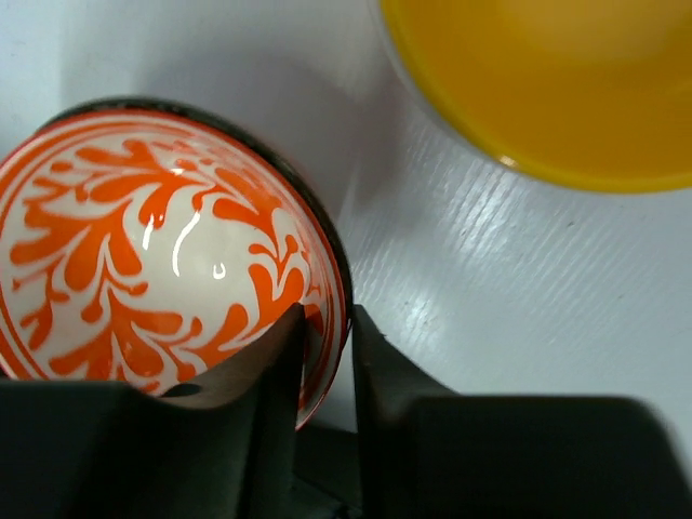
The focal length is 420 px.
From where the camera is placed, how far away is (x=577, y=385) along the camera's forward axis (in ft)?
0.661

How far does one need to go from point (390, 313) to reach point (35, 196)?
0.468 ft

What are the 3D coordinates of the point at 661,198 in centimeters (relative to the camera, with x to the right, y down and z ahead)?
(11.7, -2.4, 15.5)

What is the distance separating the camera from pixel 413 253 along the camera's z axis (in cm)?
18.1

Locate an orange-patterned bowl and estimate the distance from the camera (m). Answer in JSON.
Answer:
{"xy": [163, 249], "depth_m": 0.159}

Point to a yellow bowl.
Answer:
(562, 88)

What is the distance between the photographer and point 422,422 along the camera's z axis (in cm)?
3.6

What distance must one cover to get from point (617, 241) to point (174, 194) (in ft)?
0.556

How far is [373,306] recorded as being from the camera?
0.197 meters

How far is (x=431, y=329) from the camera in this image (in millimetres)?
198

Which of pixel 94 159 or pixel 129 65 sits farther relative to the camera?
pixel 129 65

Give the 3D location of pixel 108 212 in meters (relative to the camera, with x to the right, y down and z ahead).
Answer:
(-0.083, -0.017, 0.147)

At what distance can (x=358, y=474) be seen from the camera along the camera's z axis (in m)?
0.220

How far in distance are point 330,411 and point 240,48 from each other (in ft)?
0.600

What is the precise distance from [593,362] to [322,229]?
0.152 metres

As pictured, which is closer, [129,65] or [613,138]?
[613,138]

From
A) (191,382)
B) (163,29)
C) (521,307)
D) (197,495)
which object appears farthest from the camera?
(521,307)

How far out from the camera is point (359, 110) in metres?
0.156

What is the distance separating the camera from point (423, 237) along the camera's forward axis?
6.96 inches
